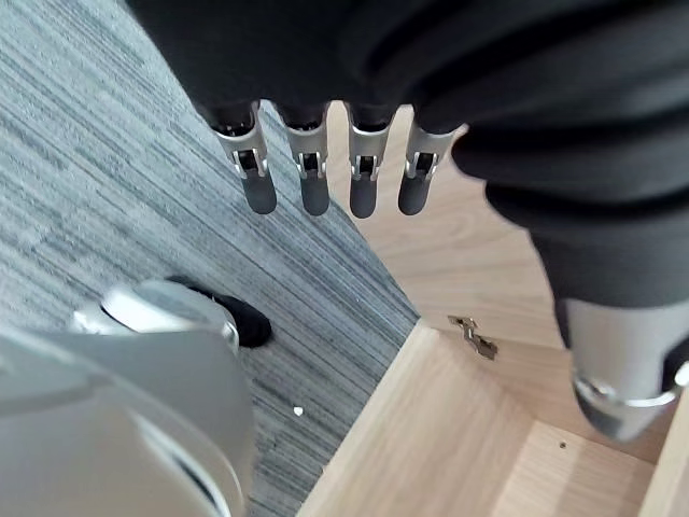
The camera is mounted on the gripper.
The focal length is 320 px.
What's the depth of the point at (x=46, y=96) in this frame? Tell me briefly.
Around 471 mm.

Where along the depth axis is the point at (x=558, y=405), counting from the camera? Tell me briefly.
Roughly 563 mm from the viewpoint.

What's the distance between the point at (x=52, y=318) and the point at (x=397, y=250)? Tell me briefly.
Approximately 525 mm.

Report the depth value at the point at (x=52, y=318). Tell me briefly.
The camera is 465 mm from the point at (x=52, y=318).

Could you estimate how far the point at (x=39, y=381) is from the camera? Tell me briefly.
Looks like 104 mm.

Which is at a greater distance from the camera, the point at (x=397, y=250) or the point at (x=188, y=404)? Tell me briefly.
The point at (x=397, y=250) is further away.

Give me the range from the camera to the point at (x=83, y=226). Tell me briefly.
It's 484 mm away.

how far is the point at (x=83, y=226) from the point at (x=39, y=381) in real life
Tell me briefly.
Close to 494 mm.

